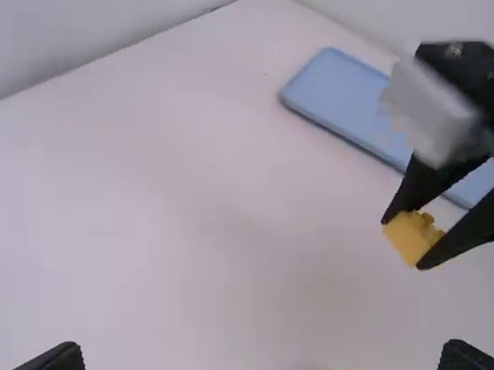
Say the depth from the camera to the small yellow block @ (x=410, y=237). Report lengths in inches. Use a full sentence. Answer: The camera sees the small yellow block @ (x=410, y=237) at a depth of 9.2 in.
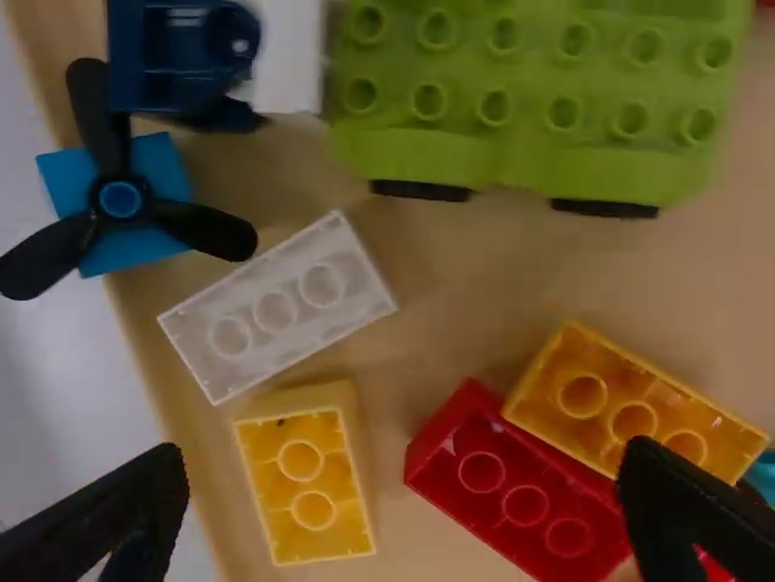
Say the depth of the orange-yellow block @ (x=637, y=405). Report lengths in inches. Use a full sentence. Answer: The camera sees the orange-yellow block @ (x=637, y=405) at a depth of 5.2 in.
